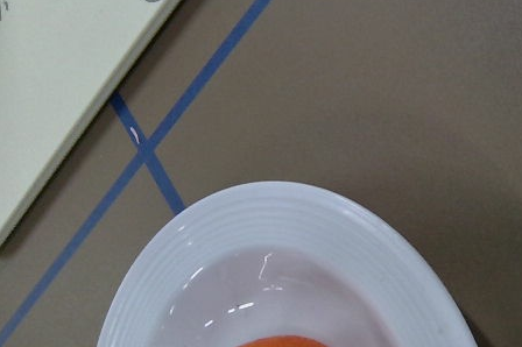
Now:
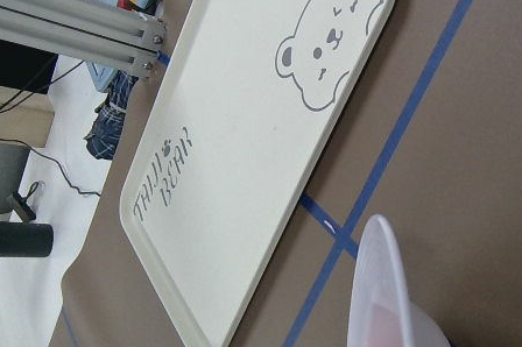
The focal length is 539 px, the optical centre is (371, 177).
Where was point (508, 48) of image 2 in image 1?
out of view
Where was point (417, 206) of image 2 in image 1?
[229, 132]
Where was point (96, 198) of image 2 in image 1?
out of view
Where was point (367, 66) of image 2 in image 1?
out of view
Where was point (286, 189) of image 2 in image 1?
[97, 83]
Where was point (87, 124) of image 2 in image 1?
out of view
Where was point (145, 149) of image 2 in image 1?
out of view
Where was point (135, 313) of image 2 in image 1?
out of view
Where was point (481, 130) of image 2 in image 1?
[311, 64]
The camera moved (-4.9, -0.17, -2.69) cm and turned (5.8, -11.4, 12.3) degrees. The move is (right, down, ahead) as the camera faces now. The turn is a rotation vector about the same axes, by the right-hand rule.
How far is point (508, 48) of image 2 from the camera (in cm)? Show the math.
Match in image 1: out of view, so can't triangulate
Depth ~ 31.4 cm
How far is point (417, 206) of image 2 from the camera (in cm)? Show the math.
Match in image 1: (229, 132)
Lens distortion: small
Corrected for the turn = (229, 132) rotated by (-5.8, 11.4, -12.3) degrees = (338, 206)
Parallax in x = 338 - 417 = -79 px
Pixels from centre = 338 - 371 = -33 px
Depth = (focal length * move right - pixels from centre * move ahead) / parallax = (539 * (-4.9) - (-33) * (-2.69)) / (-79) = (-2641.1 - 88.77) / (-79) = -2729.87 / (-79) = 34.6 cm
